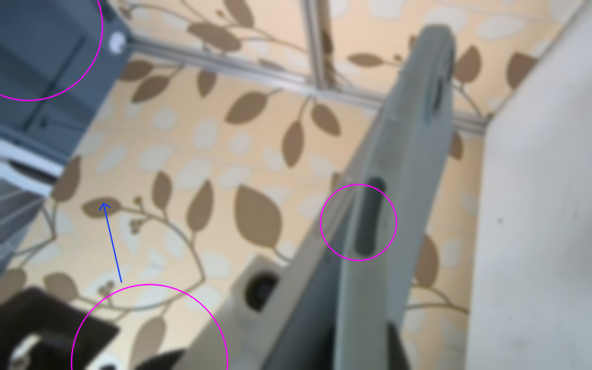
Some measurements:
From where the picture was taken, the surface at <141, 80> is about 89 centimeters away.
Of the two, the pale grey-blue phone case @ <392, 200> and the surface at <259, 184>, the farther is the surface at <259, 184>.
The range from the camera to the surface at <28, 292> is 13 centimeters.
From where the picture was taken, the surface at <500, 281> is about 47 centimeters away.
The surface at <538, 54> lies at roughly 49 centimeters from the camera.
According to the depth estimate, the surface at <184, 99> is 87 centimeters from the camera.
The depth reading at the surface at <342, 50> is 67 centimeters.
